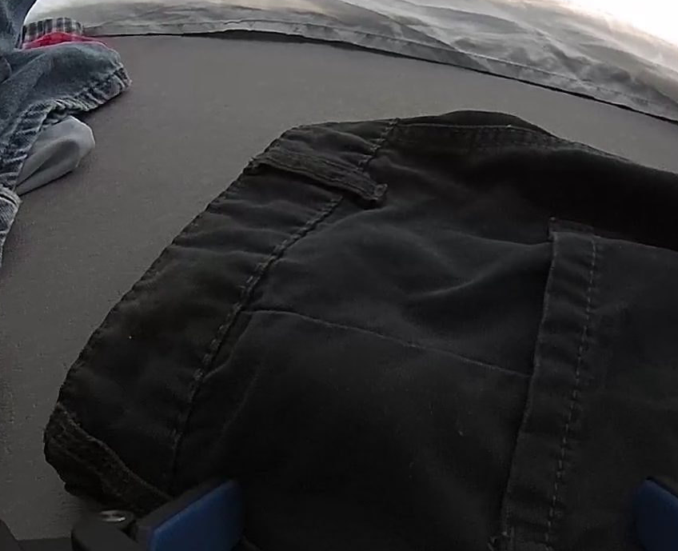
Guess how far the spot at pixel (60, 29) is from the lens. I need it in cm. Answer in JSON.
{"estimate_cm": 42.5}
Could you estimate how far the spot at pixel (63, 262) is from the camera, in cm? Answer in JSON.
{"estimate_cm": 25.0}
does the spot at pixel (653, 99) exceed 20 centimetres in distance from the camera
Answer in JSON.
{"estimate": true}
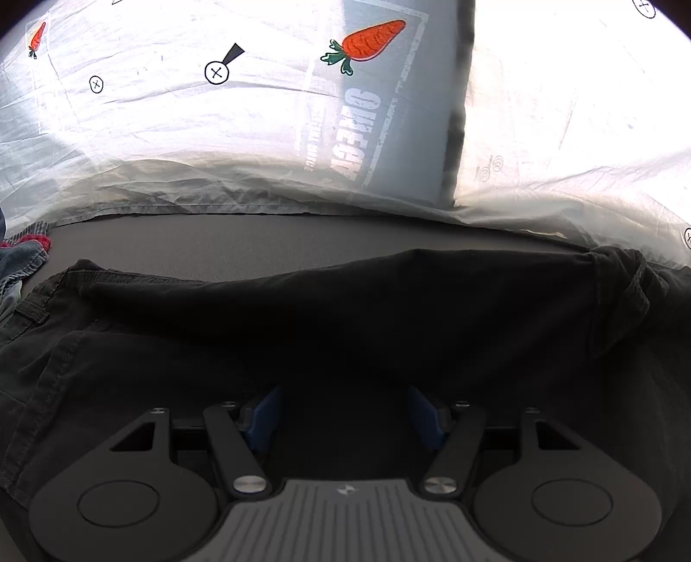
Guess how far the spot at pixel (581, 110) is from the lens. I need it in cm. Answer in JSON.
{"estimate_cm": 17.9}
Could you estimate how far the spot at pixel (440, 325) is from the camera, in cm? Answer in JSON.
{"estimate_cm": 14.0}
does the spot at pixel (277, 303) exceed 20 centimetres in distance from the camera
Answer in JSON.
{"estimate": false}
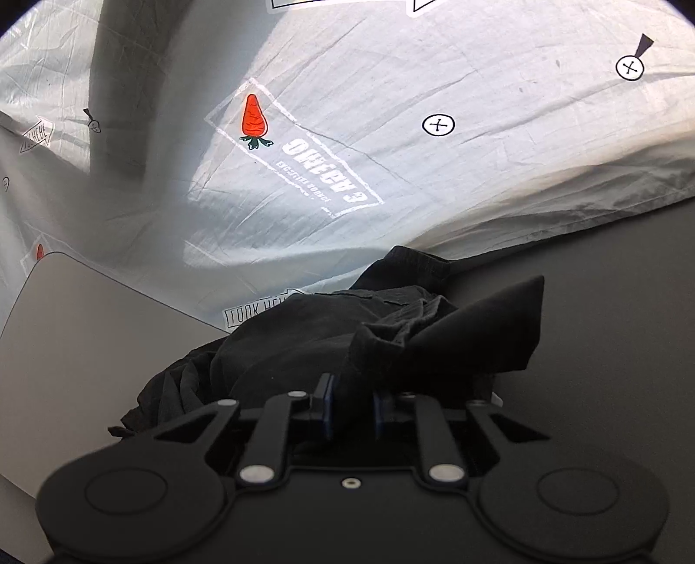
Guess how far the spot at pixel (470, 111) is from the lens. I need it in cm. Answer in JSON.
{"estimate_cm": 24.1}
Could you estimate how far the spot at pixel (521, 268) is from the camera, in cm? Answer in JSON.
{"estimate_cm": 35.2}
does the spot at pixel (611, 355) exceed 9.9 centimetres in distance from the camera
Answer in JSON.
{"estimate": true}
